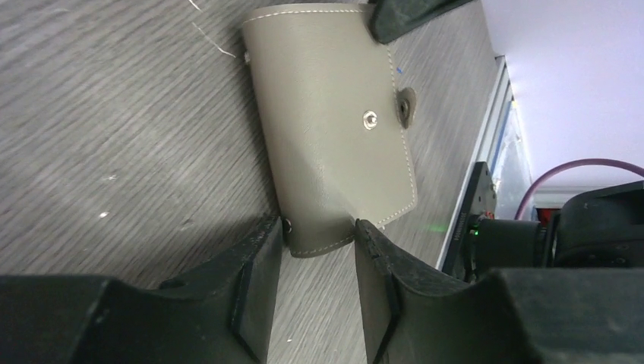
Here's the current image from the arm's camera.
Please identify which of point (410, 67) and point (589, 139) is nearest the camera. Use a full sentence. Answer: In the comparison between point (410, 67) and point (589, 139), the closer to the camera is point (410, 67).
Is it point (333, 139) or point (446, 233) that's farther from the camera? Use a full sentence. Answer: When point (333, 139) and point (446, 233) are compared by camera distance, the farther is point (446, 233).
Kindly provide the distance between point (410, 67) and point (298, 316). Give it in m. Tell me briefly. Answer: As the crow flies, point (410, 67) to point (298, 316) is 0.202 metres.
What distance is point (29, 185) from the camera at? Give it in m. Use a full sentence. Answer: From the look of it, point (29, 185) is 0.088 metres from the camera.
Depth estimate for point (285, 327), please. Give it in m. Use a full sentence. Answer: From the viewpoint of this photo, point (285, 327) is 0.158 metres away.
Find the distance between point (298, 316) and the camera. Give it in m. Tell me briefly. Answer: Looking through the camera, point (298, 316) is about 0.164 metres away.
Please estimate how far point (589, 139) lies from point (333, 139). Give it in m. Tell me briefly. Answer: The Euclidean distance from point (589, 139) to point (333, 139) measures 0.565 metres.
